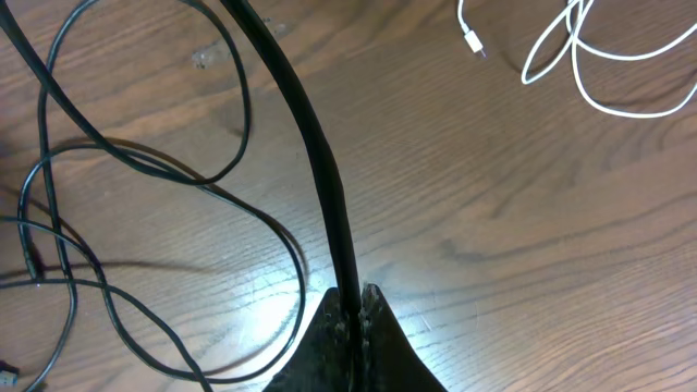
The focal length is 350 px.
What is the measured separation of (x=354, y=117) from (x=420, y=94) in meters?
0.060

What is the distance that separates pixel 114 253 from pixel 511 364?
1.260 feet

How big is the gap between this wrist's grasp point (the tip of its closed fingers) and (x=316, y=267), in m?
0.228

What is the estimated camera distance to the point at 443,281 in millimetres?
327

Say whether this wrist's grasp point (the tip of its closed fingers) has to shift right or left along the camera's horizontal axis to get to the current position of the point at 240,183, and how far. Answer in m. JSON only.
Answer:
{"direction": "left", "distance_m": 0.091}

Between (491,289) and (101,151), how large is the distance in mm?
367

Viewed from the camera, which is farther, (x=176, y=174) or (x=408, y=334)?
(x=408, y=334)

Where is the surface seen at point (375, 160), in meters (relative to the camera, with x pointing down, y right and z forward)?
(-0.029, 0.026, 0.309)

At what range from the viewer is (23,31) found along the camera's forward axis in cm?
28.1

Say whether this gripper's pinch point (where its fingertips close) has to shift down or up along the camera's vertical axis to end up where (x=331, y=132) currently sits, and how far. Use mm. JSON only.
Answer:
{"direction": "up", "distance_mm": 88}

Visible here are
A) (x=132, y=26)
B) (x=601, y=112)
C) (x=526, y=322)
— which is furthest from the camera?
(x=526, y=322)

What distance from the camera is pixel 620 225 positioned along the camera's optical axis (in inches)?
12.89

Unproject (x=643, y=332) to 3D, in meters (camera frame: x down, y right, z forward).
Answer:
(0.136, 0.293, 0.344)

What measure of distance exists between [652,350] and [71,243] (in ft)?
1.826

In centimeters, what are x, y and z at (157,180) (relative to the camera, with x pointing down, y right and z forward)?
(-1.2, -16.1, 30.2)

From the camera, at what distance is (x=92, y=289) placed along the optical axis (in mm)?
312

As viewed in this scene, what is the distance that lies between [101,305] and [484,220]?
13.92 inches

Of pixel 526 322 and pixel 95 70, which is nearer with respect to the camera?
pixel 95 70

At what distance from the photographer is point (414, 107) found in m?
0.304

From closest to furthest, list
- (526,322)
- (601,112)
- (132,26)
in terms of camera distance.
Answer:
(132,26) → (601,112) → (526,322)

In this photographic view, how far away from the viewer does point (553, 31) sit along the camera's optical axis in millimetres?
300

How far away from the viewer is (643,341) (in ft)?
1.134

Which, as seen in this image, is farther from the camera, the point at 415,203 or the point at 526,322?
the point at 526,322

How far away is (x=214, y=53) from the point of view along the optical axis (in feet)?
0.953

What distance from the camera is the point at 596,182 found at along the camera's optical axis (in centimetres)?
32.0

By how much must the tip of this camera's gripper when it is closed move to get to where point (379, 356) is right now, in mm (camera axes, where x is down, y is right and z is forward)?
(-5, 6, -31)

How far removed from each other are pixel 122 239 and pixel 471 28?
0.351m
